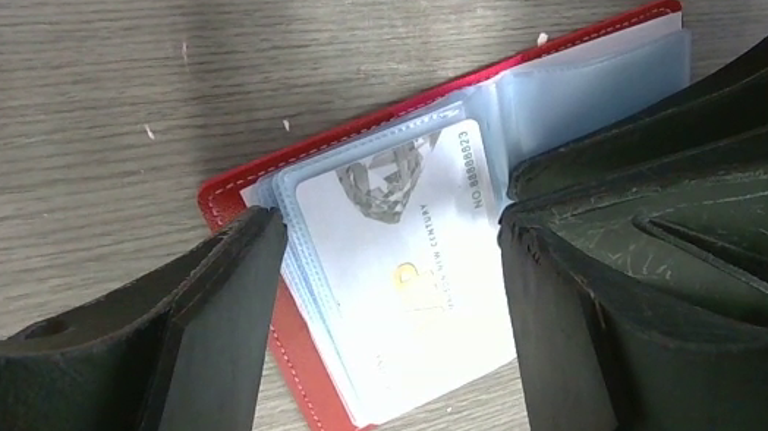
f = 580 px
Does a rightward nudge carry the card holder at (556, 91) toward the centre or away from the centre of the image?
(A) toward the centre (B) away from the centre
(B)

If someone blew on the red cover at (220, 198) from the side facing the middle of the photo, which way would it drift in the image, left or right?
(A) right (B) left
(B)

